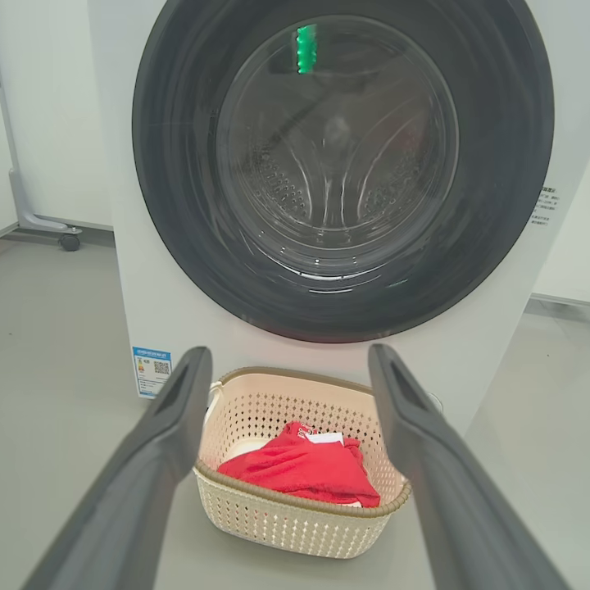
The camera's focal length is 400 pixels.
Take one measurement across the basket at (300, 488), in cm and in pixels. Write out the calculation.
Physical size ~ 23.9 cm
Edges: (287, 550), (324, 377)
Size in pixels = sqrt((324 - 287)**2 + (550 - 377)**2) = 177 px
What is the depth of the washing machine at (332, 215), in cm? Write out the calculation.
Physical size ~ 57.5 cm
Edges: (113, 215), (563, 215)
Size in pixels = 563 - 113 = 450 px
Distance from the camera = focal length * physical size / size in pixels = 400 * 57.5 / 450 = 51.1 cm
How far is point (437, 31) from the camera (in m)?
0.404
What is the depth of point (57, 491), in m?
0.561
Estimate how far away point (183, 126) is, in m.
0.467
